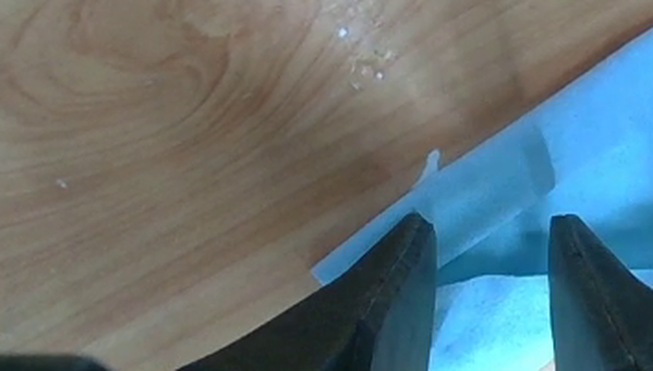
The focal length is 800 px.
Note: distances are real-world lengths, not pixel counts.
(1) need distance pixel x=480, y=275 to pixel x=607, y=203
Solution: Roughly 3.2 centimetres
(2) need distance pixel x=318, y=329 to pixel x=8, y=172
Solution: Roughly 5.8 centimetres
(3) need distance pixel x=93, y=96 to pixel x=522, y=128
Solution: Roughly 7.6 centimetres
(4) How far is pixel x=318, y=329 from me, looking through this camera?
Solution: Roughly 9.1 centimetres
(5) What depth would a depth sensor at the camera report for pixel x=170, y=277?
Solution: Roughly 14.1 centimetres
